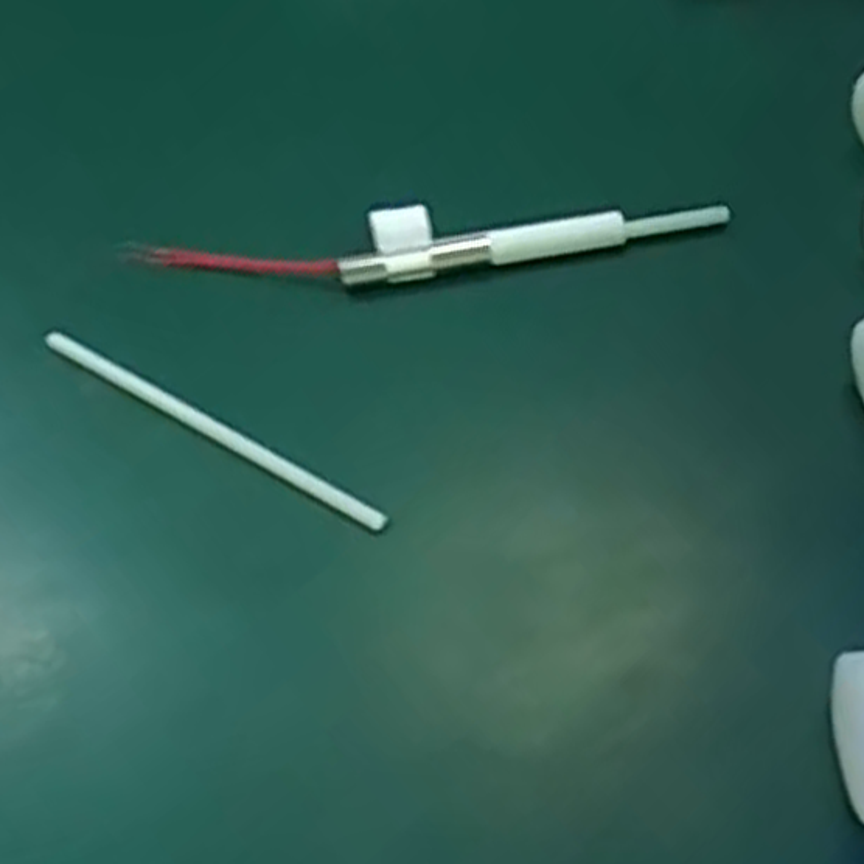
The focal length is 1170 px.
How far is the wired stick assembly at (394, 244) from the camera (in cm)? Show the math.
Opposite edges: (155, 268), (730, 209)
Real span ≈ 9.0 cm
Span in pixels = √((730 − 155)² + (268 − 209)²) = 578 px
Depth = focal length × real span ÷ span in pixels = 1170 × 9.0 ÷ 578 = 18.2 cm
